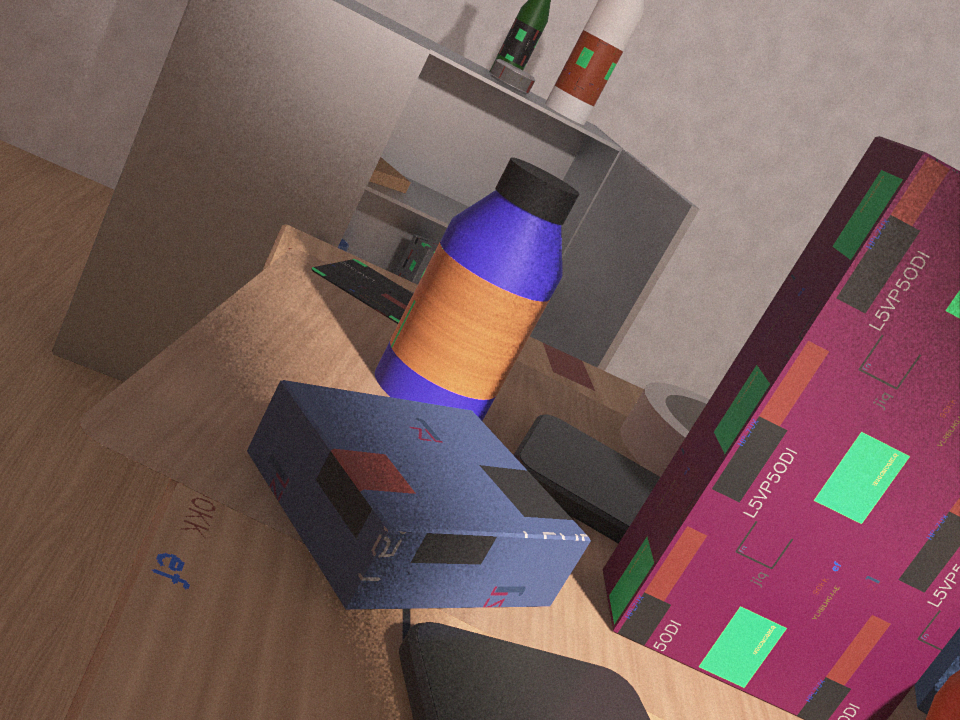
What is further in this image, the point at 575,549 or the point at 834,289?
the point at 575,549

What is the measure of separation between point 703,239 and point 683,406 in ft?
9.07

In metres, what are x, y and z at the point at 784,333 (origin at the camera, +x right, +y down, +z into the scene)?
(0.090, -0.008, 0.304)

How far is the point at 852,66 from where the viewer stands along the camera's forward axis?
9.974ft

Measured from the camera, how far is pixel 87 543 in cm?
152.8

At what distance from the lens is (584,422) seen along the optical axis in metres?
0.49

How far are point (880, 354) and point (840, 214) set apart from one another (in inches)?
1.76

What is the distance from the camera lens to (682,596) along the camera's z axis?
0.32 meters

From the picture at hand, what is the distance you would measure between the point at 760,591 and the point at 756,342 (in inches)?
3.03

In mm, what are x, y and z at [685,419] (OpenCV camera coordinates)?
(107, 31, 535)

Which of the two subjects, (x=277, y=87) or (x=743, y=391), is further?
(x=277, y=87)

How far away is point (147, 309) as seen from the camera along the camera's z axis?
6.388 feet

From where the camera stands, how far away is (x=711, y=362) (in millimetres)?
3371

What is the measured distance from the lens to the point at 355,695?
23.9 cm

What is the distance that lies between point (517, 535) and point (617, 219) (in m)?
1.59

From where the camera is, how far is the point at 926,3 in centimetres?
299.1

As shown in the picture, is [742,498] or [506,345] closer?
[742,498]
